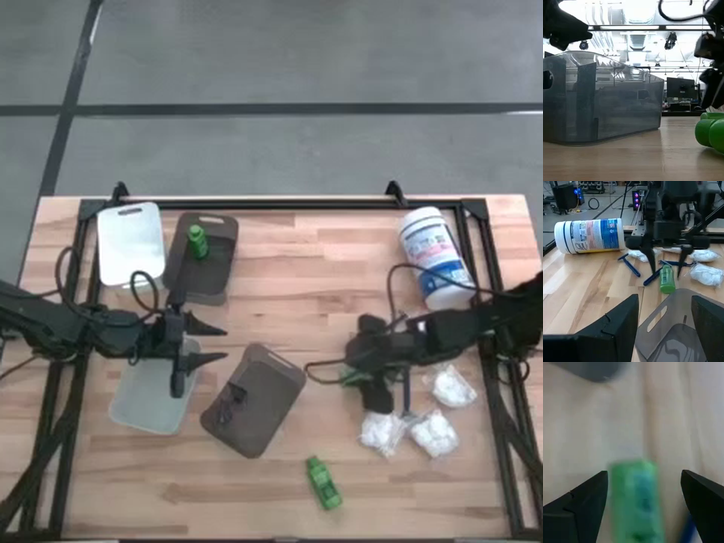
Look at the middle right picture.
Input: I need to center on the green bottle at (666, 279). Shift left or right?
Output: right
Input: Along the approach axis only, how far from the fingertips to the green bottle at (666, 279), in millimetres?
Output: approximately 275 mm
